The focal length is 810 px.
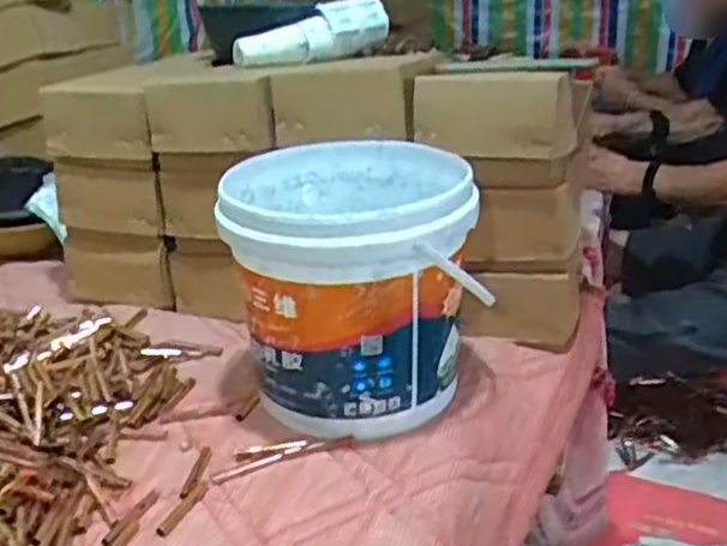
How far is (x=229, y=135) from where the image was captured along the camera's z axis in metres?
0.773

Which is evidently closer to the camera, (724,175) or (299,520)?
(299,520)

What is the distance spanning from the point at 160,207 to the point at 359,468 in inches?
14.84

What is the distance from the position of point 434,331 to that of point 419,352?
21mm

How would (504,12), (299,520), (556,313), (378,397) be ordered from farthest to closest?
(504,12) > (556,313) > (378,397) > (299,520)

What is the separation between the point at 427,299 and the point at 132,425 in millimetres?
271

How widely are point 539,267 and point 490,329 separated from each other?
3.00 inches

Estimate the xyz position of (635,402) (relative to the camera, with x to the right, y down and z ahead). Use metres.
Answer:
(0.508, 0.242, 1.521)

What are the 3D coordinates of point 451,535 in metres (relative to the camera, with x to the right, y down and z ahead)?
(0.062, 0.184, 0.568)

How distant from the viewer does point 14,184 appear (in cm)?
104.2

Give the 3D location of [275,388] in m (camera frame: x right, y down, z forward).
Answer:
(-0.072, 0.094, 0.662)

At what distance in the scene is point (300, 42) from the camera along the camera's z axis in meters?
0.853

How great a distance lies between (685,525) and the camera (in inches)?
50.04

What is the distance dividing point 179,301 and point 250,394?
0.207 meters

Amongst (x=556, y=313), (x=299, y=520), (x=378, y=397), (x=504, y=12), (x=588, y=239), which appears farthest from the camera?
(x=504, y=12)

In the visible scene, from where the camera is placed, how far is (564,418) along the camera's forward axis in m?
0.773

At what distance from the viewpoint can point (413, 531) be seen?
1.809 feet

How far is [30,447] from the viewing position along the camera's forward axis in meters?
0.629

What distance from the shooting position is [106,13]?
4.724 ft

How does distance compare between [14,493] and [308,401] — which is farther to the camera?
[308,401]

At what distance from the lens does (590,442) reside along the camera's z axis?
108.7 centimetres

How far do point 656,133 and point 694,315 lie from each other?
0.485 metres

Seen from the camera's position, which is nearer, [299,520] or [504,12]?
[299,520]
